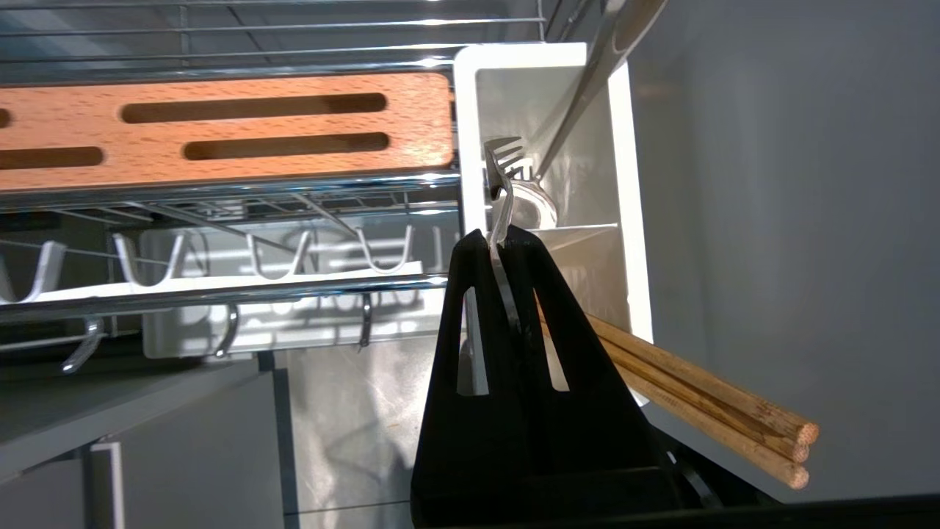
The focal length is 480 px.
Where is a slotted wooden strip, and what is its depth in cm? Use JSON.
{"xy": [305, 126], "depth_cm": 21.0}
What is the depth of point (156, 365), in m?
0.569
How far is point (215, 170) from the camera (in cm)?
20.6
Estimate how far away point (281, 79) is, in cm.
20.3
